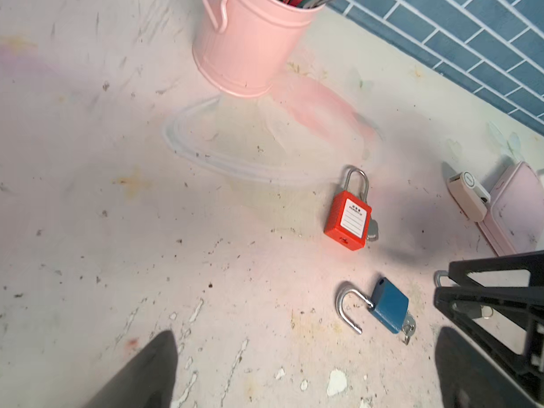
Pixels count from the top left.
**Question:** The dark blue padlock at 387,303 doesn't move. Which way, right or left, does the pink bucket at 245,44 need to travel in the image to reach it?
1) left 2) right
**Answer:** 2

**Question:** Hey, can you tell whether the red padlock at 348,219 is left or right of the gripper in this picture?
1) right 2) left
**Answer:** 1

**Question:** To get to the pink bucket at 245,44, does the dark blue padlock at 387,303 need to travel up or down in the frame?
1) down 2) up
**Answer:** 2

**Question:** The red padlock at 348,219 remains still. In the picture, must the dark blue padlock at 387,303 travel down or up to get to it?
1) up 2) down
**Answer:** 1

